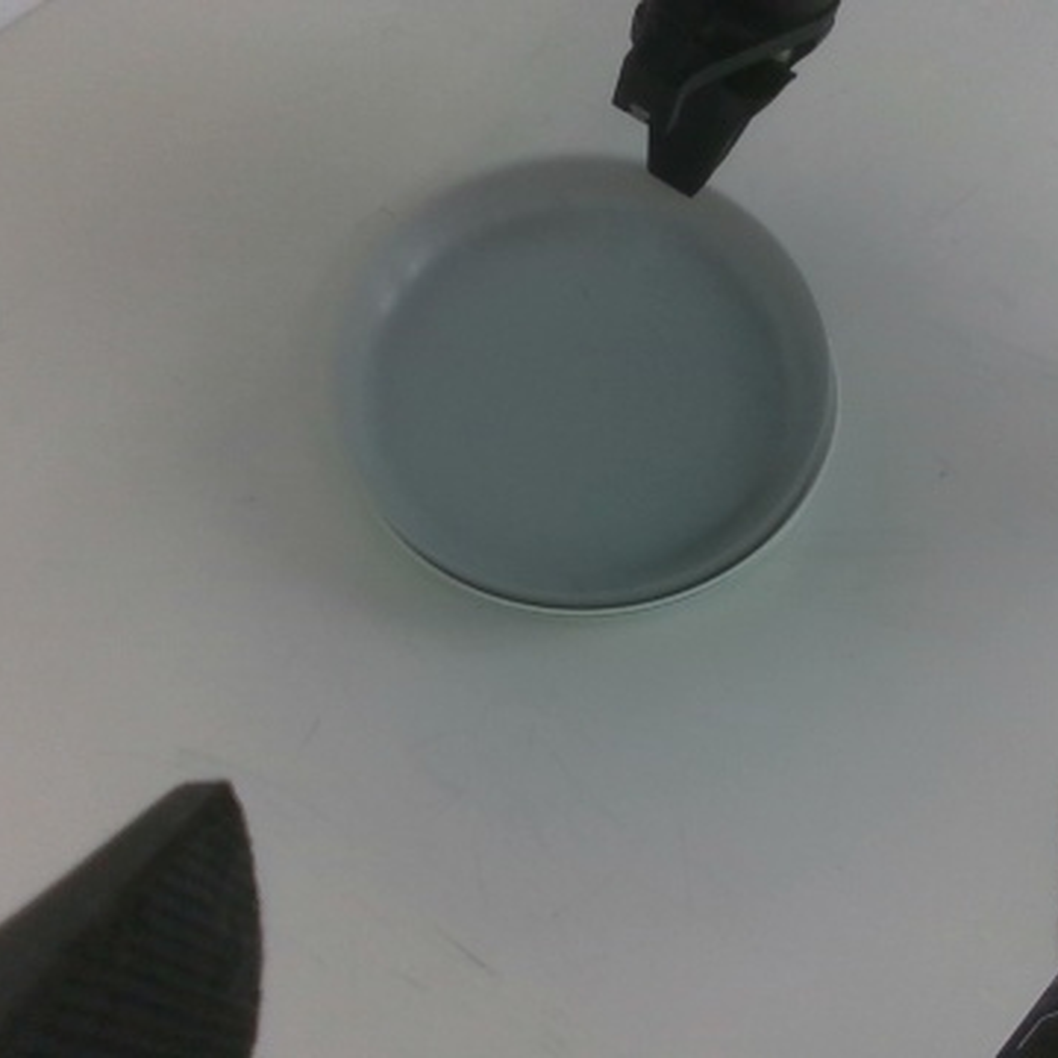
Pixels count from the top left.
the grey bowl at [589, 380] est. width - 19 centimeters.
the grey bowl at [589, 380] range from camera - 53 centimeters.
